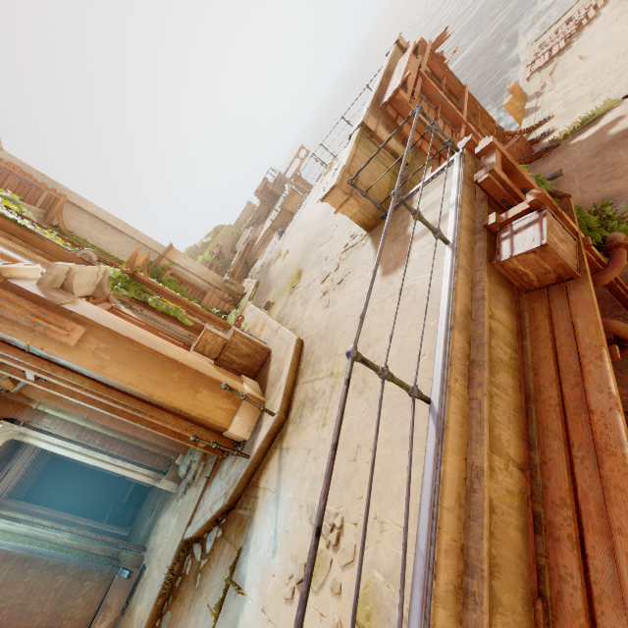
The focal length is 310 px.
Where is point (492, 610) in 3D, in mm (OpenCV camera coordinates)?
(1201, 2001, 2117)

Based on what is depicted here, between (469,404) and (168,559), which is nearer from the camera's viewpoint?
(469,404)

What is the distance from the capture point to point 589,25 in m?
14.2

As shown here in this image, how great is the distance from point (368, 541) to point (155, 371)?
13.4 ft

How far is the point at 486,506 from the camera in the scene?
235 cm

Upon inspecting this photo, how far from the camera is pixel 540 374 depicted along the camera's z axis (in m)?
3.21

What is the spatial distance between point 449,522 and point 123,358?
16.2 ft

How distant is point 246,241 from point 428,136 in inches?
704

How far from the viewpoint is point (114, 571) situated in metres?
6.48

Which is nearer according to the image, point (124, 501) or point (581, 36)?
point (124, 501)

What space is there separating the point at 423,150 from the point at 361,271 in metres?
4.37

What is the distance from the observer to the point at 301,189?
103 ft

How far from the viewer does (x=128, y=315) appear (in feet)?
25.1

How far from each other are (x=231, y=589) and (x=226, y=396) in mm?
2647

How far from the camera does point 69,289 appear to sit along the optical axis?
5.62m

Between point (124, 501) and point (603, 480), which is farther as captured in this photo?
point (124, 501)

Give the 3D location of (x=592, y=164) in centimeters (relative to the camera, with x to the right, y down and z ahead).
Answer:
(647, -348, 731)

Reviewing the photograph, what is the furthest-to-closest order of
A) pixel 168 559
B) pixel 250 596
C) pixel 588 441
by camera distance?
pixel 168 559, pixel 250 596, pixel 588 441

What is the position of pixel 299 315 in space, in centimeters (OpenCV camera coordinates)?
(-34, 3, 743)

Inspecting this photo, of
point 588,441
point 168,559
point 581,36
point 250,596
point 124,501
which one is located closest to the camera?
point 588,441

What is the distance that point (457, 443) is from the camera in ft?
8.58

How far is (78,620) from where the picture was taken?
19.9ft

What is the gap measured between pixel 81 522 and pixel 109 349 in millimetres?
6738
